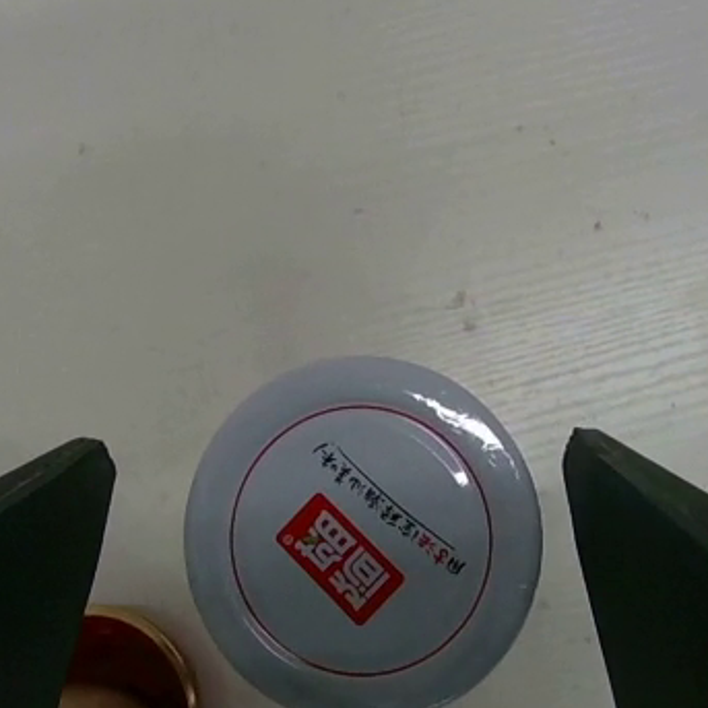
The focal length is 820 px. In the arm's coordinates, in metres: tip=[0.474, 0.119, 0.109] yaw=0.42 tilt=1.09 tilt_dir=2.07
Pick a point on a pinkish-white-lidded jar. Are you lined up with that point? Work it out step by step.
Pinkish-white-lidded jar: at (362, 537)
Spot straight below the gripper: (335, 453)
Offset right in the picture ≈ 0.006 m
Offset up in the picture ≈ -0.015 m
Picture right, in the arm's axes = (cos(yaw), sin(yaw)) = (cos(0.42), sin(0.42)) = (0.913, 0.408)
Picture up, in the arm's axes = (-sin(yaw), cos(yaw)) = (-0.408, 0.913)
Move = offset right × picture right + offset up × picture up = 0.006 × (0.913, 0.408) + (-0.015) × (-0.408, 0.913) = (0.012, -0.011) m
Target = tip + move = (0.474, 0.119) + (0.012, -0.011) = (0.486, 0.108) m
Length of the move = √(0.012² + (-0.011)²) = 0.016 m
Lined up (within 0.02 m)? 0.016 < 0.02, so yes
